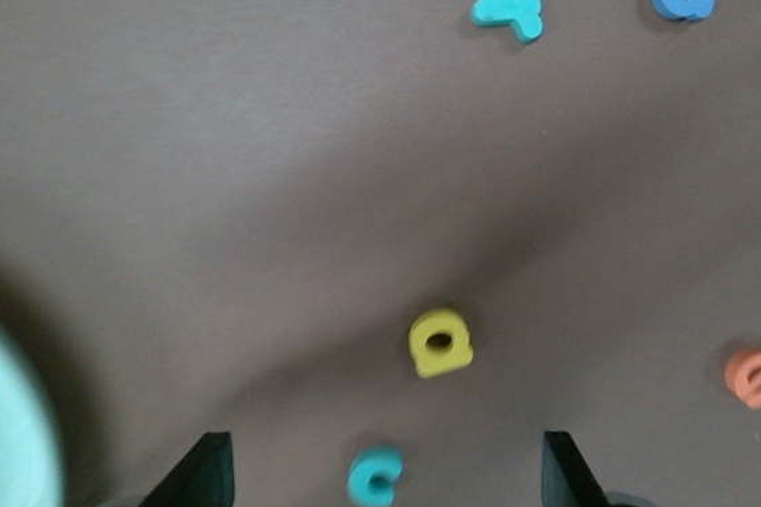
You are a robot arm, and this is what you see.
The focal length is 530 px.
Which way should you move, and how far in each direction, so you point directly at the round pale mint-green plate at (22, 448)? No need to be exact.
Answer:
Pointing the fingers straight at the round pale mint-green plate calls for a shift of 0.14 m to the left and 0.01 m down.
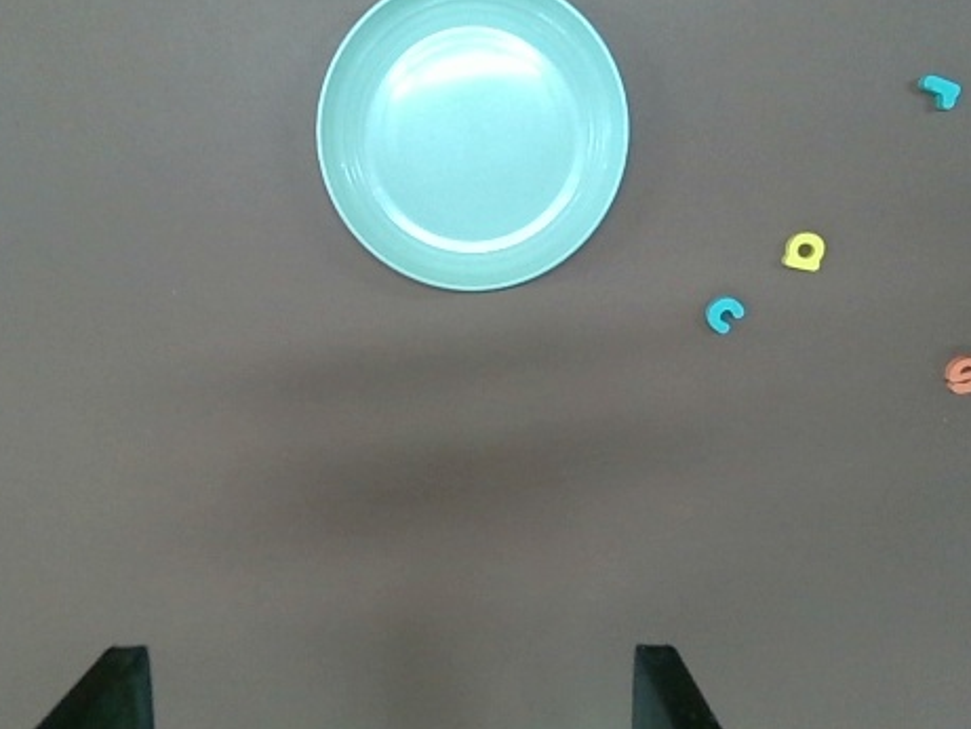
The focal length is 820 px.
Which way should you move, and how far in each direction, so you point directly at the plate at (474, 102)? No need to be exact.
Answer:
Pointing the fingers straight at the plate at (474, 102) calls for a shift of 0.03 m to the right and 0.19 m up.
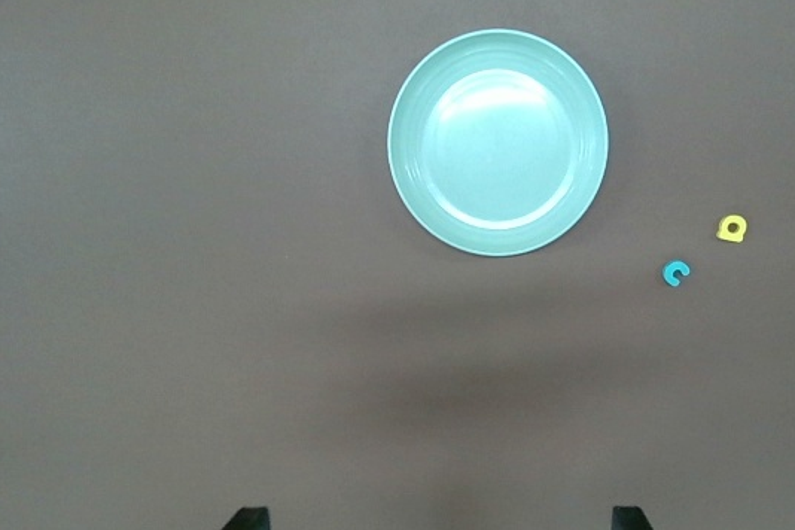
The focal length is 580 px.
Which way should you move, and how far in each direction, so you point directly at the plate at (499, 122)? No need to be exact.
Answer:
Pointing the fingers straight at the plate at (499, 122) calls for a shift of 0.03 m to the right and 0.19 m up.
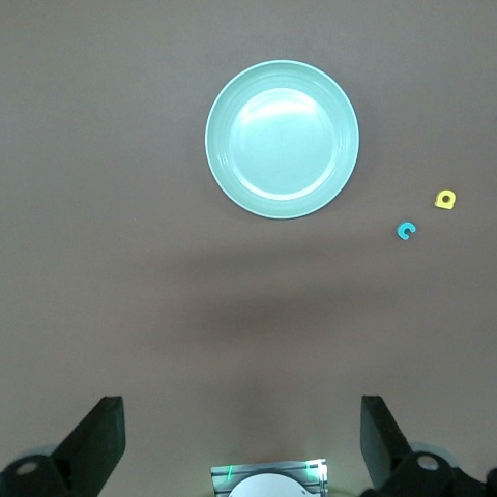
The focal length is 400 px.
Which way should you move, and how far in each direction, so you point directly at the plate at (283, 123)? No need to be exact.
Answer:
Pointing the fingers straight at the plate at (283, 123) calls for a shift of 0.03 m to the right and 0.20 m up.
